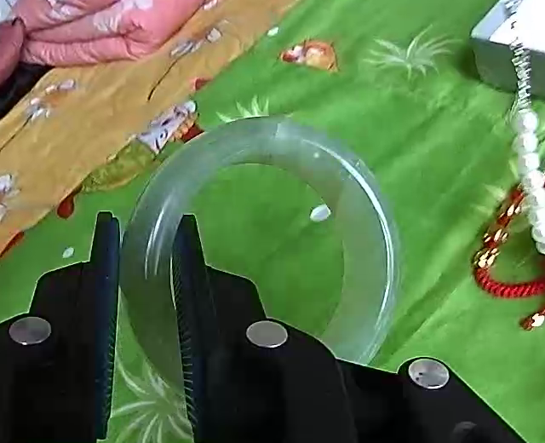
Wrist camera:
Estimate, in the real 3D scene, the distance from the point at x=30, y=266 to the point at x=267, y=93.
0.226 m
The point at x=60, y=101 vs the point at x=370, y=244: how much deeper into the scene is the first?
0.972 m
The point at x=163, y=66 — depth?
0.991 m
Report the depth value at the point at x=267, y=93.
0.394 m
